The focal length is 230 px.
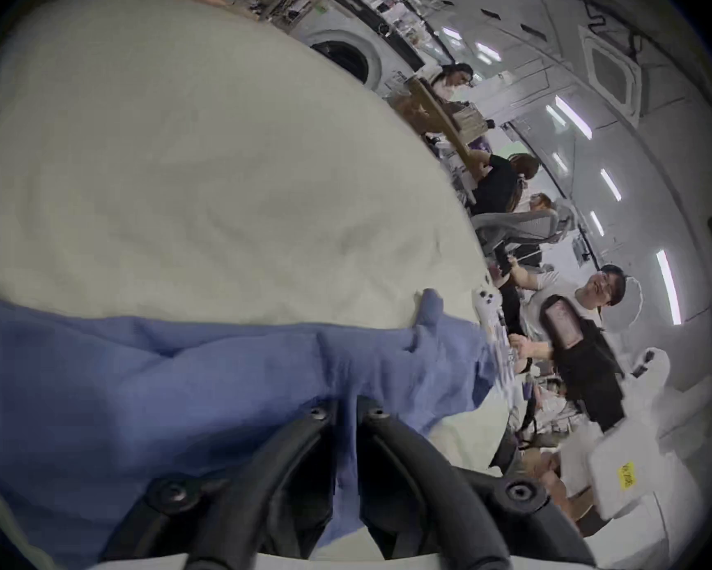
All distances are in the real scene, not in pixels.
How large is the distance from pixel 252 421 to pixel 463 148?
170.0 cm

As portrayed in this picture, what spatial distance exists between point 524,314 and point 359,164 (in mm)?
1183

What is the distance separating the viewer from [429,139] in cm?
354.3

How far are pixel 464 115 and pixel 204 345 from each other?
5.874 feet

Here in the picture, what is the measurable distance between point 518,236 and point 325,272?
4.289ft

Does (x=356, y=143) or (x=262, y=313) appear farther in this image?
(x=356, y=143)

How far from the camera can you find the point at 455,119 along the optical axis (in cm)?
123.3

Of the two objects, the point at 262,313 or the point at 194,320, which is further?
the point at 262,313

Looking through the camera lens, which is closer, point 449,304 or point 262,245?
point 262,245

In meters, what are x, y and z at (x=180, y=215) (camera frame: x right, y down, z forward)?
(-0.093, -0.038, 0.099)

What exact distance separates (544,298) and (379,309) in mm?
1236

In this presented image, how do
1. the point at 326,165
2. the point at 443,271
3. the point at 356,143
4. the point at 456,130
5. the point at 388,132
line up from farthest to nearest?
the point at 456,130 → the point at 388,132 → the point at 443,271 → the point at 356,143 → the point at 326,165

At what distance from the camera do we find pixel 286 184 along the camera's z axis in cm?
16.8

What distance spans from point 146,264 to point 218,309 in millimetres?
43

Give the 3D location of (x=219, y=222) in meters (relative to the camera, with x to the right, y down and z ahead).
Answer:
(-0.077, -0.037, 0.116)

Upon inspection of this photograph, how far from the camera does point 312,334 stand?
13.3 cm

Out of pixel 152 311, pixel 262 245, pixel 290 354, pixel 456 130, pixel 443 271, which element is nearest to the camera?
pixel 152 311

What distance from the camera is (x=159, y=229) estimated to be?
89 millimetres

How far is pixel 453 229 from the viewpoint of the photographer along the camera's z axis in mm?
569

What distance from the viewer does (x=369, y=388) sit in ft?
0.477

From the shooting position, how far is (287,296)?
13.7 centimetres

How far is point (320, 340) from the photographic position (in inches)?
5.30

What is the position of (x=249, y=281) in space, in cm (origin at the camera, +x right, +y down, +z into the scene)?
(-5.9, -0.2, 12.1)
